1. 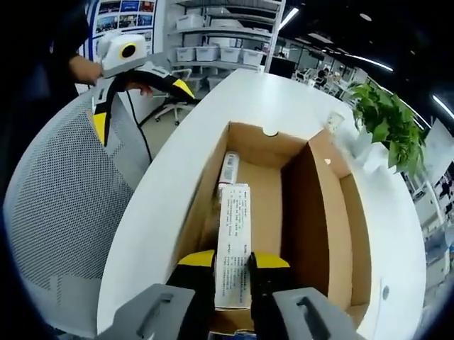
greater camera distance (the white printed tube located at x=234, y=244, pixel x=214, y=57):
Pixel x=214, y=57.
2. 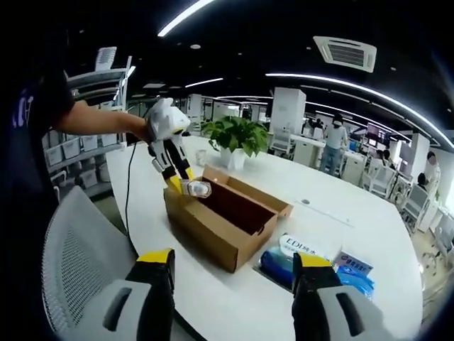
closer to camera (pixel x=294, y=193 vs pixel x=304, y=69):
Pixel x=294, y=193.
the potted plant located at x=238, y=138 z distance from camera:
0.76 meters.
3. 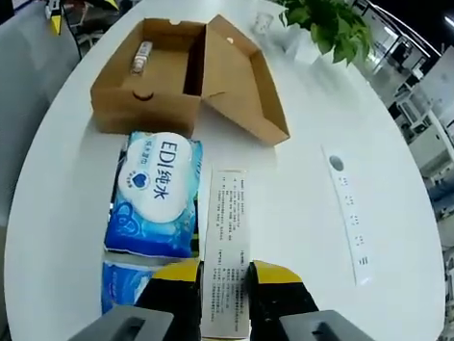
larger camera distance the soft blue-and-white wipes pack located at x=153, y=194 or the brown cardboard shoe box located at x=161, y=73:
The brown cardboard shoe box.
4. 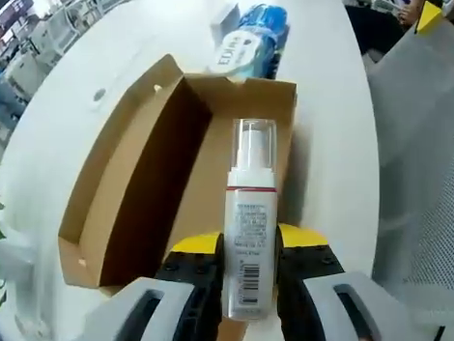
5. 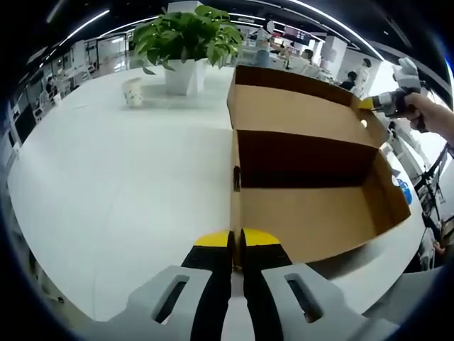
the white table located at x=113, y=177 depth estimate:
0.20 meters.
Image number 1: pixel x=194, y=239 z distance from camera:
0.17 meters.
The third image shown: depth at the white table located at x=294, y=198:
0.32 meters.
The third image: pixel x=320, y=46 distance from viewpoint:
0.49 meters.
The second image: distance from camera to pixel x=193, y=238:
0.36 meters.
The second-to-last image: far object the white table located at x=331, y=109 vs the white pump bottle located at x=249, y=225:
The white table.
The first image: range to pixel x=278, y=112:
0.51 meters.
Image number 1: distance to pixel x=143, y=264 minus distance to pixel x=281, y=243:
-0.05 meters.
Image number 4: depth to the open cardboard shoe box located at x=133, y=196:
0.21 meters.
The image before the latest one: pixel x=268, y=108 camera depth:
0.26 meters.
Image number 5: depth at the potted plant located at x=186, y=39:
0.28 meters.
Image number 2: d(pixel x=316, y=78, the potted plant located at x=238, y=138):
4.14 meters.
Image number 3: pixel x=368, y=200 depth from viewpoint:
0.37 meters.
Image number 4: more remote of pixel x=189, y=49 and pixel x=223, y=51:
Pixel x=189, y=49.
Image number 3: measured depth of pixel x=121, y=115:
0.25 meters.
